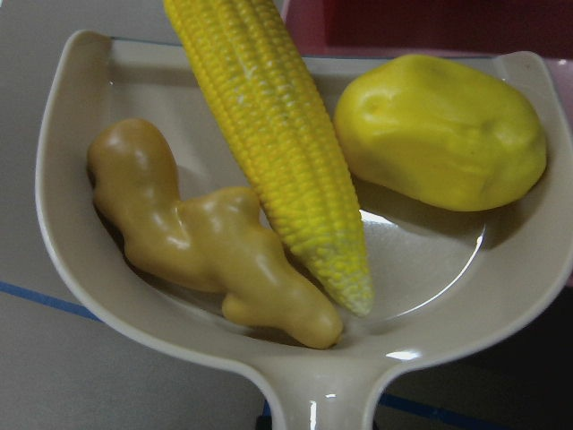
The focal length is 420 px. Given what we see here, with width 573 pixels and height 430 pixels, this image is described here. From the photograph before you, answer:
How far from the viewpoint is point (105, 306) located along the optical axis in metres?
0.145

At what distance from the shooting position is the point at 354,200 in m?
0.181

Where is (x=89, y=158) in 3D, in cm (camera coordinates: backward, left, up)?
(-18.4, 8.7, 2.6)

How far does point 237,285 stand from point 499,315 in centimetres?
10.1

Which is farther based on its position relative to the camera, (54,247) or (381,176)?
(381,176)

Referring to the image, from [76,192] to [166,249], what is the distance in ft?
0.166

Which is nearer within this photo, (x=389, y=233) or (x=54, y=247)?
(x=54, y=247)

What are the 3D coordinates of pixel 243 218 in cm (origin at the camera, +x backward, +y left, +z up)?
(-16.4, 1.7, 0.0)

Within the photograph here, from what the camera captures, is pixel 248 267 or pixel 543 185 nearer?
pixel 248 267

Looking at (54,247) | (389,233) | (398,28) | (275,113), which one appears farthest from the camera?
(398,28)

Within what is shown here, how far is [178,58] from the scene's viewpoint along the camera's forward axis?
0.226m

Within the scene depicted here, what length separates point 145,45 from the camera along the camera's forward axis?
0.742 ft

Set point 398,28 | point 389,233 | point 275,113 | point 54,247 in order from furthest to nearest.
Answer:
1. point 398,28
2. point 389,233
3. point 275,113
4. point 54,247

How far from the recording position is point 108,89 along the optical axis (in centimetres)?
22.4

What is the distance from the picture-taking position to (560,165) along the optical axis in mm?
181

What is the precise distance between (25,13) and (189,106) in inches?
12.42

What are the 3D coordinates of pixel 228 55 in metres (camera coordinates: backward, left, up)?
(-0.179, 0.025, 0.069)

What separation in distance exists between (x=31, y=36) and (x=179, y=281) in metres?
0.380

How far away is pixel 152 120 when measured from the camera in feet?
0.734

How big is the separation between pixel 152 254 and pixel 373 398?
0.327ft

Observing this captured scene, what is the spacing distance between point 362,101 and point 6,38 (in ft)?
1.366

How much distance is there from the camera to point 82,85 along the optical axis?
20.7 centimetres

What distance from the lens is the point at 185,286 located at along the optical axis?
173 millimetres
